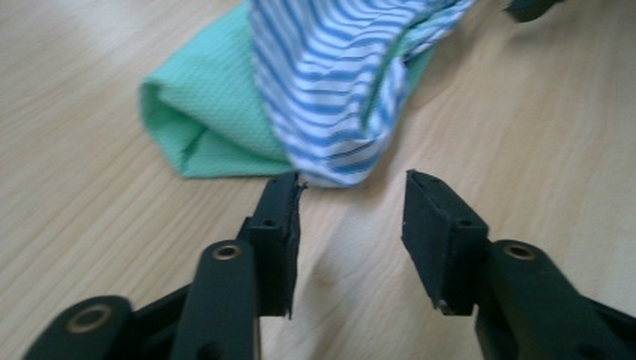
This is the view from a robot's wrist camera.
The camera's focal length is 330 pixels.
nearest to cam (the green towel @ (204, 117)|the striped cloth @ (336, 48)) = green towel
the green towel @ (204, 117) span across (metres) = 0.059
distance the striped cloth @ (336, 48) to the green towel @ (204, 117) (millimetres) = 82
